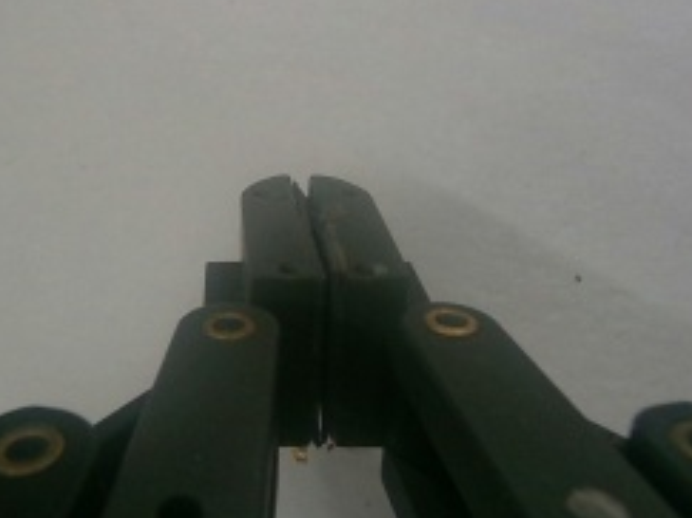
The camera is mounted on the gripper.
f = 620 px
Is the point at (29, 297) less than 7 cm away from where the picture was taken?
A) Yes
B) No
B)
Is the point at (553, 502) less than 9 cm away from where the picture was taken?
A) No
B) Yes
B)
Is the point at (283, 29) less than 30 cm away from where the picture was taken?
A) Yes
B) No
A)
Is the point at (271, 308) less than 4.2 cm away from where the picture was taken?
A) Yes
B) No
B)
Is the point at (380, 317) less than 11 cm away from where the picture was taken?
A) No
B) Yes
B)
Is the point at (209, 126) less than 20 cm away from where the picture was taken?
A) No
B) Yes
B)
